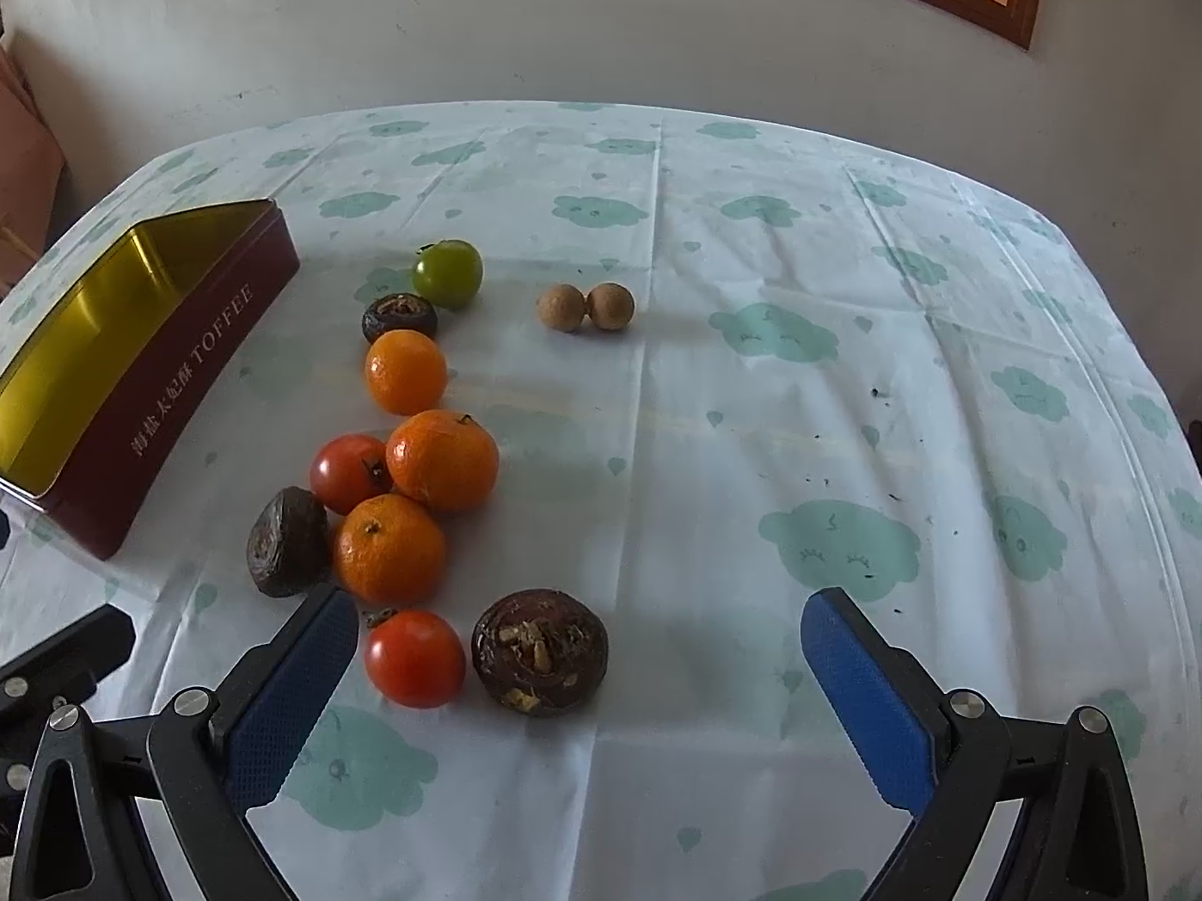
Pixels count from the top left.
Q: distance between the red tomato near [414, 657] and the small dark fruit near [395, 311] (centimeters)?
That's roughly 16.2cm.
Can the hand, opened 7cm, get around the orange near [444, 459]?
Yes
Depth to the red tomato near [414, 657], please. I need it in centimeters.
13.6cm from the camera.
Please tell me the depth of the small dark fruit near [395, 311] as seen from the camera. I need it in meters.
Estimated at 0.236m.
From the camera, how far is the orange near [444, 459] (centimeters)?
The camera is 16.9cm from the orange near [444, 459].
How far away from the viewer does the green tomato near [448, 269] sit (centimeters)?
That's 24.6cm.
